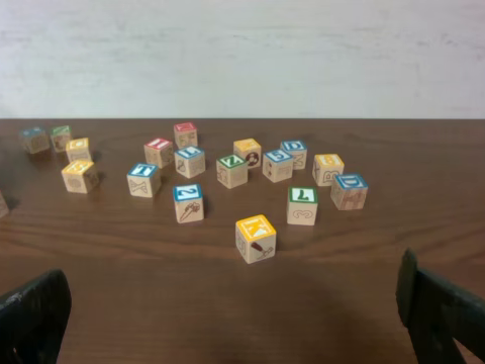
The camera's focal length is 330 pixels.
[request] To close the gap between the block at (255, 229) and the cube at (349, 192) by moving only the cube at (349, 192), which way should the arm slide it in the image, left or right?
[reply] left
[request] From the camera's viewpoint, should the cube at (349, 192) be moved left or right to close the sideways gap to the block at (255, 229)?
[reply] left
